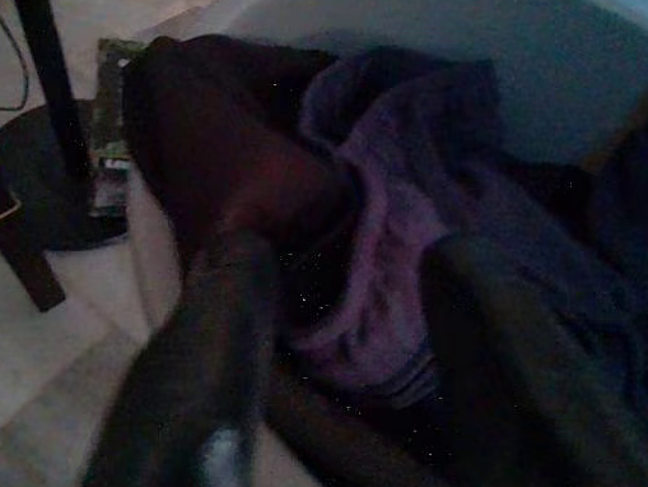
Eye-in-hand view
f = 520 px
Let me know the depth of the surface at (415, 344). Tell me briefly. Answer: That's 14.3 centimeters.
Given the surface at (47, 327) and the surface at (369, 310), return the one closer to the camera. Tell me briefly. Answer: The surface at (369, 310) sits closer.
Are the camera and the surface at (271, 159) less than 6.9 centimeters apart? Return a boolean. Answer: False
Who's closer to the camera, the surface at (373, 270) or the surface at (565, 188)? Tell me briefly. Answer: The surface at (373, 270) is closer to the camera.
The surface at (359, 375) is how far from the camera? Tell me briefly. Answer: Depth: 14.0 centimeters.
